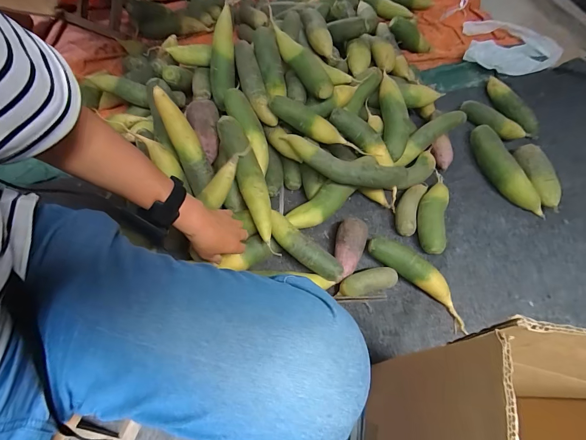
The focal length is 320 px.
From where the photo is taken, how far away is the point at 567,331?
204 mm

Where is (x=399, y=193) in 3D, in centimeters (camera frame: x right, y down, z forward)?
(26.8, -6.6, 80.9)

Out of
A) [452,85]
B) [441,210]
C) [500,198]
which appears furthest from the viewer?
[452,85]

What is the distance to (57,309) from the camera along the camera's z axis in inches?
10.66

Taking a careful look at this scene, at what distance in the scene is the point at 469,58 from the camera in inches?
41.86

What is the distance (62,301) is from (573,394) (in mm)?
499

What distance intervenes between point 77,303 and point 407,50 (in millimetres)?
1239

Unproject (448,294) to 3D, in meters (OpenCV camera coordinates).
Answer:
(0.315, 0.150, 0.650)

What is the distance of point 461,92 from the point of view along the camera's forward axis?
1049mm

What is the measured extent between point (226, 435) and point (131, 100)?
2.736 ft

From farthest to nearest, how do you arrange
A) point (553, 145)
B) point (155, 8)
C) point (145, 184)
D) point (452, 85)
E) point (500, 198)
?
point (155, 8) > point (452, 85) > point (553, 145) > point (500, 198) > point (145, 184)

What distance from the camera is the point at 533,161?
2.668 ft

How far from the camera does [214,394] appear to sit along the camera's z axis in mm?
192

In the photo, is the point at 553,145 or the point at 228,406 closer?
the point at 228,406

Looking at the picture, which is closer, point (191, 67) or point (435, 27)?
point (191, 67)

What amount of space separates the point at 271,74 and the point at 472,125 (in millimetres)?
602

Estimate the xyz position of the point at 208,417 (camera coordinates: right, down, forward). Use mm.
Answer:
(-51, 119, 194)

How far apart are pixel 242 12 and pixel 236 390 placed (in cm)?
126.6

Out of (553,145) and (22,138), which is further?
(553,145)

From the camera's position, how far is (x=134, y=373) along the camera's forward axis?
8.67 inches

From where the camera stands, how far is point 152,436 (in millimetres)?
546

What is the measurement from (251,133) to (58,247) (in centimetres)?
46.9

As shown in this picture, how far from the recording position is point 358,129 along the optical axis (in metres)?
0.772
